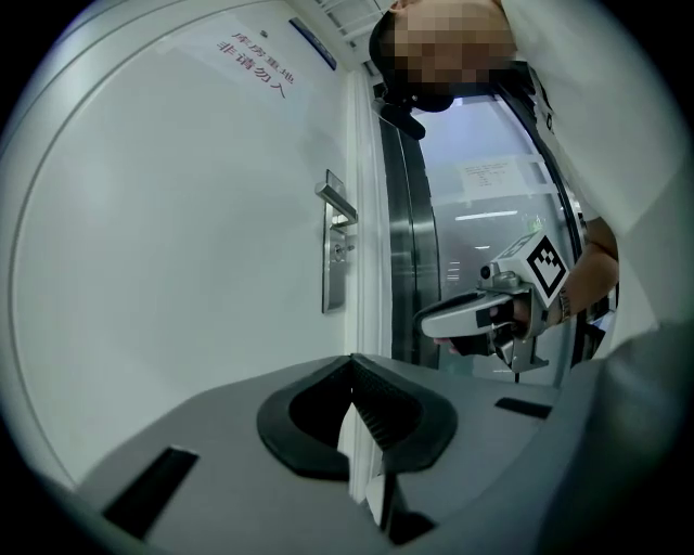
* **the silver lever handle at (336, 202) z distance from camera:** 10.6 inches.
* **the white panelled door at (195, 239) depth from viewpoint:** 5.6 inches.
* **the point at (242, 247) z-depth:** 7.6 inches.
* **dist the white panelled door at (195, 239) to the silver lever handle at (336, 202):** 8.5 inches.
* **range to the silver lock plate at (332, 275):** 13.4 inches.
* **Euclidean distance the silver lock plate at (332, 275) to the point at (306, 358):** 6.7 inches.
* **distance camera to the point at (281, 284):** 9.6 inches.
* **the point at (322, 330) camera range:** 12.5 inches.
